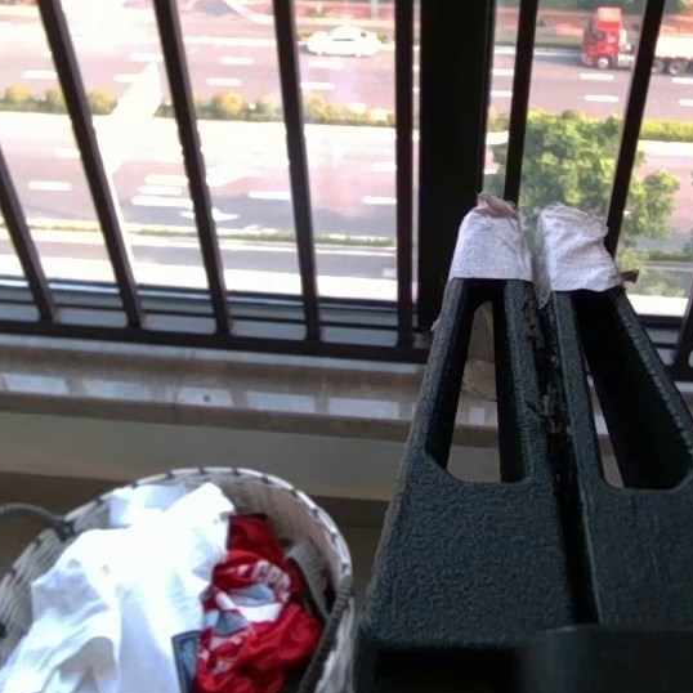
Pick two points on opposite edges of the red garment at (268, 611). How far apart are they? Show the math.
True size ≈ 7.6 cm
Edges: (204, 604), (310, 616)
Size in the image = √((310 - 204)² + (616 - 604)²) = 107 px
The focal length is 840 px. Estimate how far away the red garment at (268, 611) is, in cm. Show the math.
Depth = focal length · true size / size in the image = 840 · 7.6 / 107 = 59.7 cm
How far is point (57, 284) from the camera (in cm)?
125.1
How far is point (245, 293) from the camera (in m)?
1.231
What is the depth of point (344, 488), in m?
1.372
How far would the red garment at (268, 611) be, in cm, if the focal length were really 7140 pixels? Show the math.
Depth = focal length · true size / size in the image = 7140 · 7.6 / 107 = 507.1 cm
